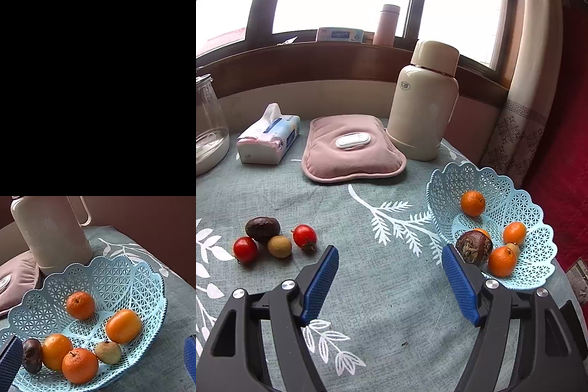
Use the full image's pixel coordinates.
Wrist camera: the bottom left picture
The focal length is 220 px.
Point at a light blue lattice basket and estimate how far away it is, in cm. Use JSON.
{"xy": [125, 273], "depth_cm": 30.1}
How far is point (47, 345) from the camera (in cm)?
24.0
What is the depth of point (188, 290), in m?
0.29
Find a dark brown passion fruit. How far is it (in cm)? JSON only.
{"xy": [31, 356], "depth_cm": 21.7}
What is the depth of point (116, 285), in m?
0.31
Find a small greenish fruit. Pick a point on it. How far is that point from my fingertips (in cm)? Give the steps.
Where the fingertips would meet: pixel (103, 339), depth ≈ 12.9 cm
Small greenish fruit: pixel (107, 352), depth ≈ 22.0 cm
Forward = object depth - fingertip depth = 22.0 - 12.9 = 9.1 cm
Right of the fingertips ≈ 0.5 cm
Down from the fingertips ≈ 4.1 cm
Straight-line distance = sqrt(forward^2 + right^2 + down^2) = sqrt(9.1^2 + 0.5^2 + 4.1^2) = 10.0 cm
